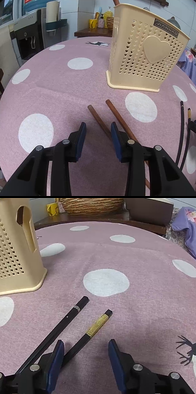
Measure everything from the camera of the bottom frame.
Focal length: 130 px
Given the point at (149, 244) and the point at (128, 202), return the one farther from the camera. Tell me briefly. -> Looks like the point at (128, 202).
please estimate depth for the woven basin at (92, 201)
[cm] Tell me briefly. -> About 51.1 cm.
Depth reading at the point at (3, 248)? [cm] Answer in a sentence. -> Its depth is about 13.1 cm.
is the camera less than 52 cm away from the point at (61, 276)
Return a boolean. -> True
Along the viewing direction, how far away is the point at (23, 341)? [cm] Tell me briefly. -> 12.8 cm.
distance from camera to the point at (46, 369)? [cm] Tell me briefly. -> Maybe 6.6 cm.
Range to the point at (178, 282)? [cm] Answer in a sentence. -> That's 19.7 cm.
